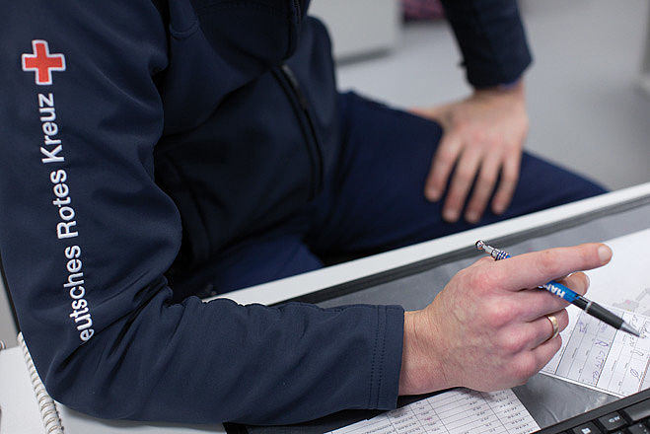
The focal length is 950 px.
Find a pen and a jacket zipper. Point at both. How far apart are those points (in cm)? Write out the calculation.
Pen: at (569, 295), depth ≈ 74.0 cm
Jacket zipper: at (306, 127), depth ≈ 105.4 cm
Difference across the image ≈ 26.4 cm
Depth difference = 105.4 − 74.0 = 31.4 cm
Distance = √(difference across the image² + depth difference²) = √(26.4² + 31.4²) = 41.0 cm
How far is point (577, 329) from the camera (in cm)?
82.6
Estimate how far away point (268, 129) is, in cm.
100.9
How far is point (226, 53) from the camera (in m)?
0.879
